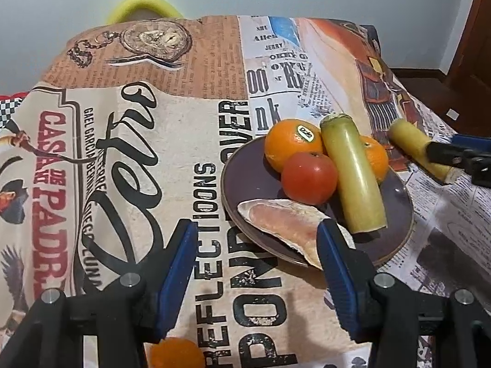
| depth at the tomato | 9.1 inches |
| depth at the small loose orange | 5.3 inches |
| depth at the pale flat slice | 8.7 inches |
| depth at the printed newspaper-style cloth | 10.5 inches |
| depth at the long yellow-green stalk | 9.2 inches |
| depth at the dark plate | 10.5 inches |
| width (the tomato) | 1.9 inches |
